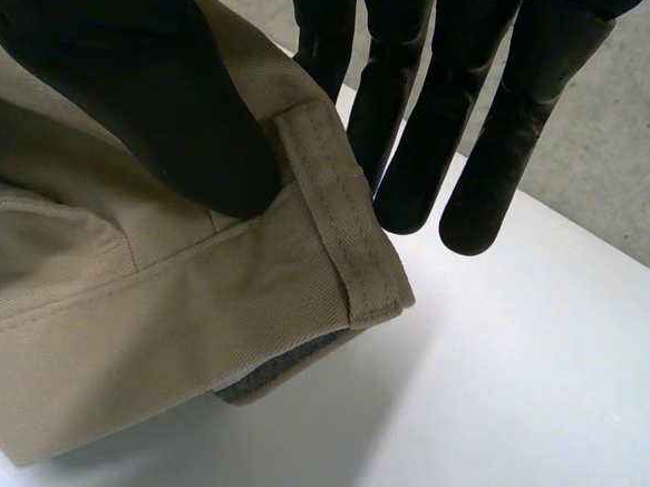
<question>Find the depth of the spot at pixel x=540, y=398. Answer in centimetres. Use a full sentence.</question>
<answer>Along the camera's viewing axis, the spot at pixel x=540, y=398 is 24.7 centimetres out.</answer>
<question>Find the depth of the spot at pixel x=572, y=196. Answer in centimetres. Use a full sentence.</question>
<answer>Along the camera's viewing axis, the spot at pixel x=572, y=196 is 56.0 centimetres out.</answer>
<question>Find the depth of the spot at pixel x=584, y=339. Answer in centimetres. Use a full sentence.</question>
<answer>Along the camera's viewing axis, the spot at pixel x=584, y=339 is 31.8 centimetres out.</answer>
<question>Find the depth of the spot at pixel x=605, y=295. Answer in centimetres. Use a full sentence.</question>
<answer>Along the camera's viewing axis, the spot at pixel x=605, y=295 is 39.7 centimetres out.</answer>
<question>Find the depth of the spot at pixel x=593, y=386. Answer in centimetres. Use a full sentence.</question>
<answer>Along the camera's viewing axis, the spot at pixel x=593, y=386 is 27.5 centimetres out.</answer>
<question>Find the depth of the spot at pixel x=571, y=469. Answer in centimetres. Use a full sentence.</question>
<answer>Along the camera's viewing axis, the spot at pixel x=571, y=469 is 21.6 centimetres out.</answer>
